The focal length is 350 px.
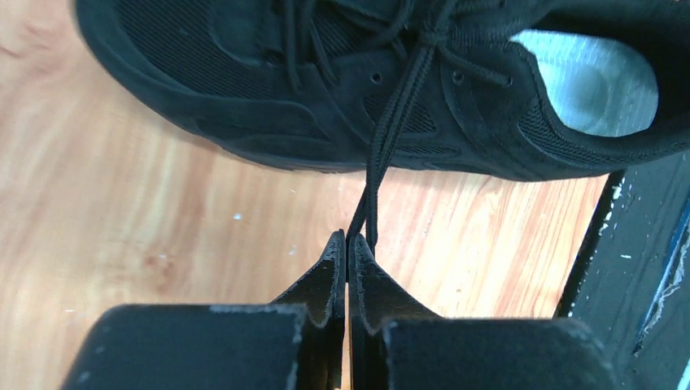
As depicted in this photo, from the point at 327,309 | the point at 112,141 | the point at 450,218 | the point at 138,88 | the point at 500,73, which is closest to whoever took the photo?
the point at 327,309

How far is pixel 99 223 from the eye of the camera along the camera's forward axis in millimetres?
204

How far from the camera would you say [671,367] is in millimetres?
279

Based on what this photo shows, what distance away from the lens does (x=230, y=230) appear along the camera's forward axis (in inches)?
8.48

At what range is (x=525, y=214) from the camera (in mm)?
242

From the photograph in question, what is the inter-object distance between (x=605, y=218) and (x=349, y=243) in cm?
22.3

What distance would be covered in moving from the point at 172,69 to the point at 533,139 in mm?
155

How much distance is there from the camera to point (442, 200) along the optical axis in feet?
0.759

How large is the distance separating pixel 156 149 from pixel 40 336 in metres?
0.135

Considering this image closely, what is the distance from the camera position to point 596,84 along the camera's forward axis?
16.6 cm

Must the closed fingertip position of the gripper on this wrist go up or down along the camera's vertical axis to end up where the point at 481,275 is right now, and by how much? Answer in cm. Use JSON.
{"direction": "down", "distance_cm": 3.6}

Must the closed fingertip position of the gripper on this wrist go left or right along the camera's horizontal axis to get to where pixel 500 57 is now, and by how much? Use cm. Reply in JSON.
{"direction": "right", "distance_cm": 5.7}

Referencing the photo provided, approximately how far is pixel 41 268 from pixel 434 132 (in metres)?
0.234

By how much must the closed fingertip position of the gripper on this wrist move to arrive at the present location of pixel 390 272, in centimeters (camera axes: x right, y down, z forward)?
(2.8, 3.2, 8.6)

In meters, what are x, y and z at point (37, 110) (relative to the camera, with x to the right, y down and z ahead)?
(-0.171, -0.048, 0.189)

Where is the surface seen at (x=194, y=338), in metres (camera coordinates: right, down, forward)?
(-0.015, 0.013, 0.032)

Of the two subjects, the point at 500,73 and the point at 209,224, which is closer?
the point at 500,73

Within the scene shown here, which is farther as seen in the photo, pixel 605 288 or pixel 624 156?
pixel 605 288

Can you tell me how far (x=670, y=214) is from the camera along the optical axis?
258mm

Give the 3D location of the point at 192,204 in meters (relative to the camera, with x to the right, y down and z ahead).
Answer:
(-0.095, 0.003, 0.209)

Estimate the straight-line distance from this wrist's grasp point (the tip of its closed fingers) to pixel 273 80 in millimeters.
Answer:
75

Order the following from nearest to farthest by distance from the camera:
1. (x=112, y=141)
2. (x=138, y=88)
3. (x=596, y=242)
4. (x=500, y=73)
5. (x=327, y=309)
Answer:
1. (x=327, y=309)
2. (x=500, y=73)
3. (x=138, y=88)
4. (x=112, y=141)
5. (x=596, y=242)

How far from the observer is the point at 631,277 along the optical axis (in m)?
0.263

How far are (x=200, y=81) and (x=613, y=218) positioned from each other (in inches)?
11.15

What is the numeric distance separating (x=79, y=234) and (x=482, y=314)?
0.870 feet

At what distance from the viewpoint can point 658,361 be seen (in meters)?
0.276

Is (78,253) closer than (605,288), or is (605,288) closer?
(78,253)
